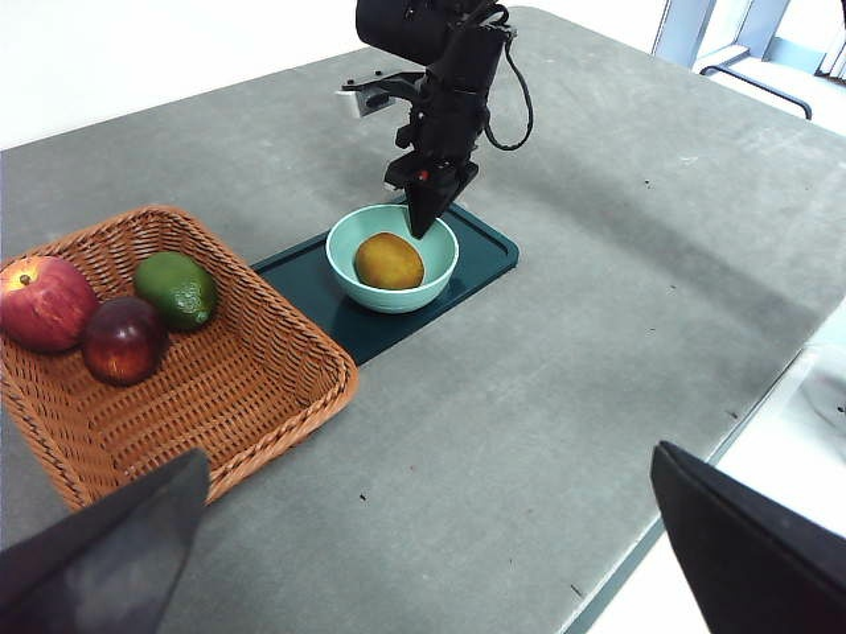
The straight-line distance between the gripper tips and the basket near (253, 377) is 0.401 metres.
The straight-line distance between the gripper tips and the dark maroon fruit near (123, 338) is 0.395 metres.
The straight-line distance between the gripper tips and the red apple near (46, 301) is 0.439 metres.
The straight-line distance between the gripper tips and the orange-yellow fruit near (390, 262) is 0.434 metres.
